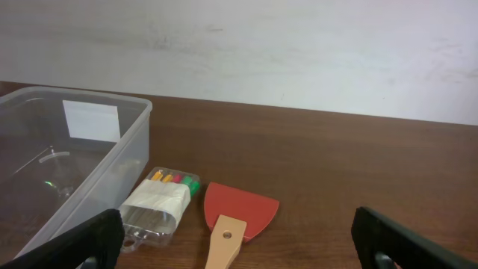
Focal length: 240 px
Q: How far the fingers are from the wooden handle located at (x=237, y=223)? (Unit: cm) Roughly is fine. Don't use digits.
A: twenty centimetres
